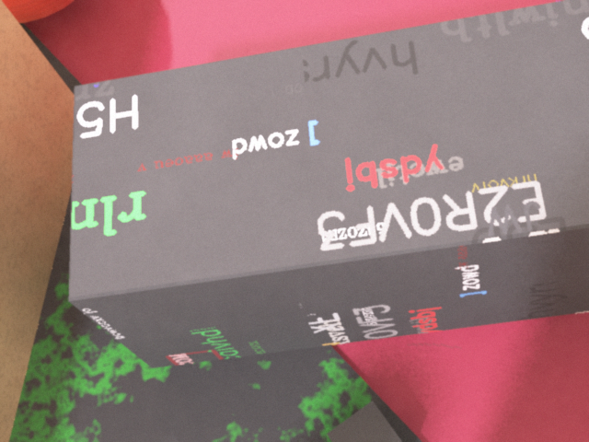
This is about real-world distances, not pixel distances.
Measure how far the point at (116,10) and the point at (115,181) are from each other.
14.8 centimeters
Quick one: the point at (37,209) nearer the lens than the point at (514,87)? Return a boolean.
false
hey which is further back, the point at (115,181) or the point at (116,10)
the point at (116,10)
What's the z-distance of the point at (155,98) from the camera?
28.4 centimeters
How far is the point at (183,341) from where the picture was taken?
30.3 centimeters
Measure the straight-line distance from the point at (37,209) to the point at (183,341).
8.0 centimeters
